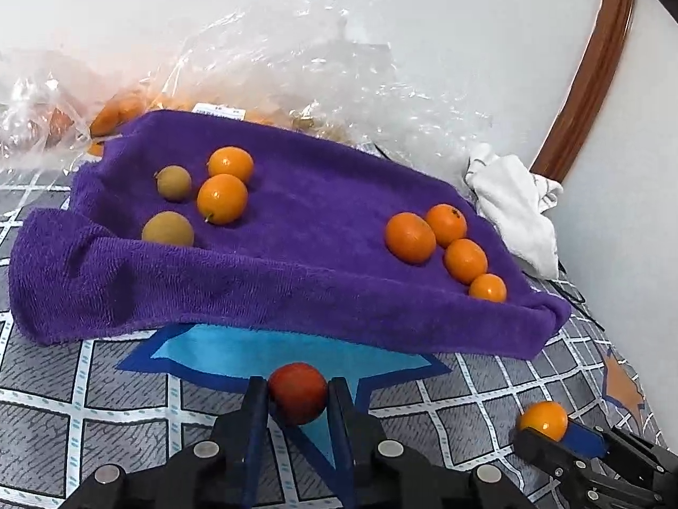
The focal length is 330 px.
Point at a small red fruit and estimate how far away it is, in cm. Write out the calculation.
Position in the image: (298, 390)
Edge pixels: (283, 365), (316, 417)
Apparent size = √((316 - 283)² + (417 - 365)²) = 62 px
Physical size ≈ 2.3 cm
Distance = focal length · physical size / apparent size = 330 · 2.3 / 62 = 12.2 cm
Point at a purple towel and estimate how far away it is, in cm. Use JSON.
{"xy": [301, 274], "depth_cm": 14.5}
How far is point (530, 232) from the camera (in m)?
0.311
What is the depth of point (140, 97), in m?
0.284
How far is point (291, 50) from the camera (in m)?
0.310
